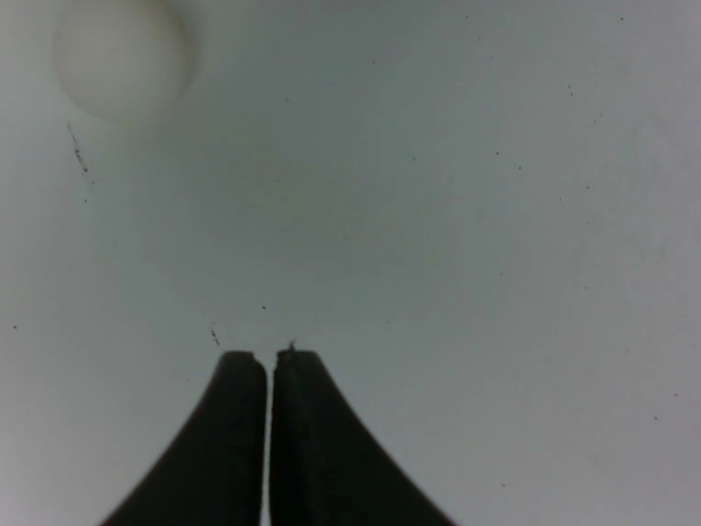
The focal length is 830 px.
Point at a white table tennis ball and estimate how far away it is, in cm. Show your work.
Position in the image: (122, 38)
Edge pixels: (69, 10), (176, 99)
Size in the image = sqrt((176 - 69)**2 + (99 - 10)**2) = 139 px
Physical size ~ 4.3 cm
Depth = focal length * physical size / size in the image = 830 * 4.3 / 139 = 25.7 cm
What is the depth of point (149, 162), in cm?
26.0
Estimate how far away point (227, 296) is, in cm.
26.1
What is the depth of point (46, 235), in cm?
25.0
